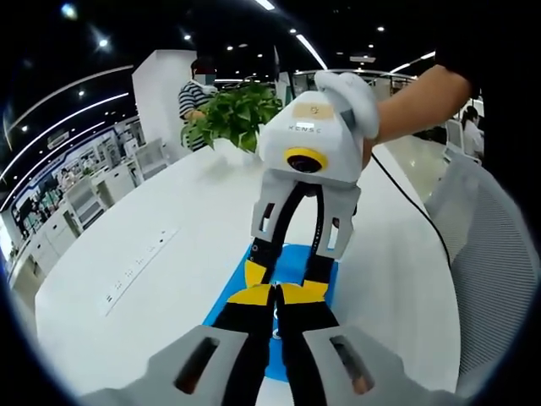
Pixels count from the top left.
[request] please estimate depth for the surface at (155, 101)
In metres, please. No need to be exact.
[reply] 2.21m.
[request] the camera and the surface at (183, 104) more than 0.9m apart? Reply YES or NO.
[reply] YES.
[request] Estimate how far from the lens the surface at (166, 266) is. In metres, please. No need to be exact.
[reply] Maybe 0.29m.
[request] Assess if the surface at (166, 161) is at a larger distance from the camera than the surface at (192, 300). Reply YES or NO.
[reply] YES.
[request] I'm trying to figure out if the surface at (180, 312) or the surface at (378, 66) is closer to the camera. Which?
[reply] It's the surface at (180, 312).
[request] What distance is there between the surface at (183, 104) and the surface at (378, 66) in metres? No need to be exact.
[reply] The distance is about 6.11m.
